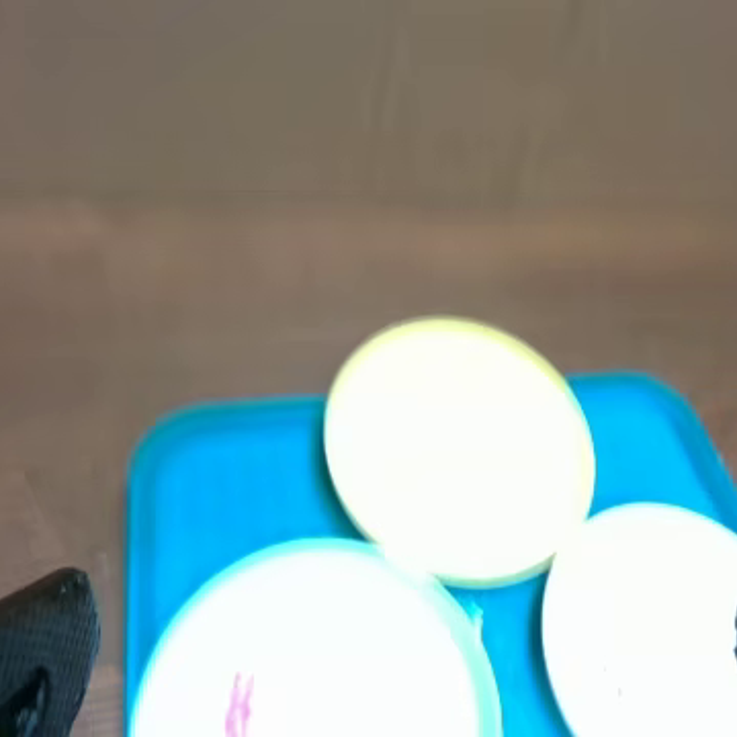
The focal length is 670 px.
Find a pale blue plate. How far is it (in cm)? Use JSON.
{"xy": [316, 645], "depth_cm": 37.3}
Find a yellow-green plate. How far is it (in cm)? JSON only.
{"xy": [459, 445], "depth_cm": 46.9}
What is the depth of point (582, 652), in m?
0.400
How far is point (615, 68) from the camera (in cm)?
56.4
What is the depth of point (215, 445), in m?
0.436
